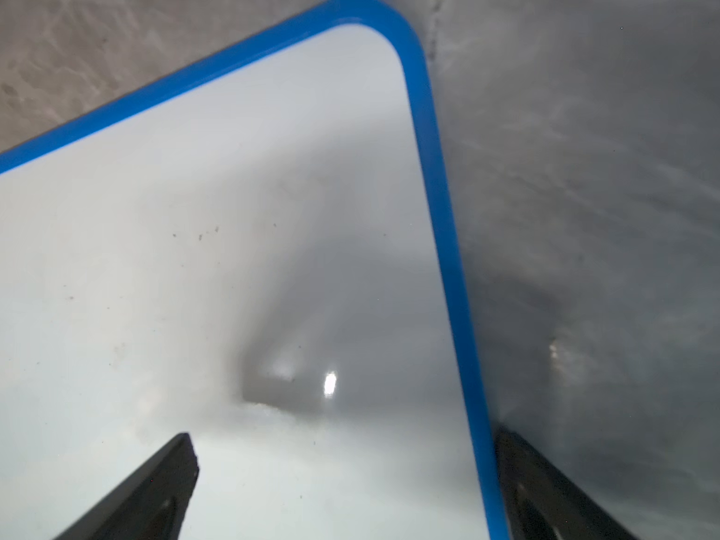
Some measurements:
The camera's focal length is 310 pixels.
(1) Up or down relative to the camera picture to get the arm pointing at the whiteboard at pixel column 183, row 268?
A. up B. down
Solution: A
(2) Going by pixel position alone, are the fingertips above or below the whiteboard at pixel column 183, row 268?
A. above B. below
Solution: B
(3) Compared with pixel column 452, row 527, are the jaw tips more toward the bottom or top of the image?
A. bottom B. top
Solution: B
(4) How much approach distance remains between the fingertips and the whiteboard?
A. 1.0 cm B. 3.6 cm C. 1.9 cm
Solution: B
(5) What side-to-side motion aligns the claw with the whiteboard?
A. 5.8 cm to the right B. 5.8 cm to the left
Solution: B
